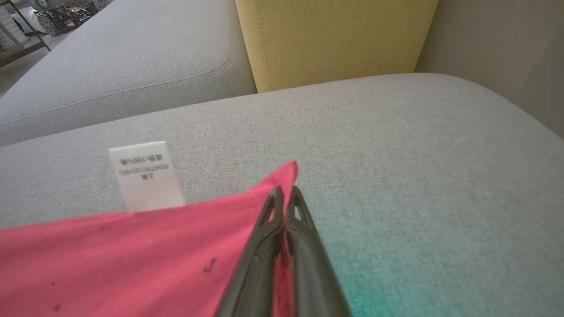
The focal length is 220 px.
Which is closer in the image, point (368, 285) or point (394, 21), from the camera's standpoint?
point (368, 285)

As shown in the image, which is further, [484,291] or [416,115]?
[416,115]

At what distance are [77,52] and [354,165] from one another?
0.646m

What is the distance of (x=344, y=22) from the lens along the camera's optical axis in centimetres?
30.9

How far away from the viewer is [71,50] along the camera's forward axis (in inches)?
18.68

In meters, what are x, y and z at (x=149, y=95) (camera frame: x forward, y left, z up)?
(0.393, 0.243, 0.148)

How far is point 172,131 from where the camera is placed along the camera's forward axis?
225 millimetres

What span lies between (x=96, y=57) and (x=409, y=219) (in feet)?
1.999

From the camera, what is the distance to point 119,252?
0.132 meters

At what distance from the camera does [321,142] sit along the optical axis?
19.0 cm

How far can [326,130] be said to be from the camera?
0.659 feet

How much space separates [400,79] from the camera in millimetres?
275

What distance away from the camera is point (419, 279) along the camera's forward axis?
0.117 m

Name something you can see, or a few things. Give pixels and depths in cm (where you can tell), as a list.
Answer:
- white care label [145,173]
- yellow cushion [335,40]: 32.8 cm

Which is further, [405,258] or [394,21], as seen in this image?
[394,21]

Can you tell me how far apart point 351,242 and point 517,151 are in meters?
0.170

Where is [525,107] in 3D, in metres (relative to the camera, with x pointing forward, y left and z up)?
(0.280, -0.333, 0.094)

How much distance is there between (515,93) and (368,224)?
32.1cm
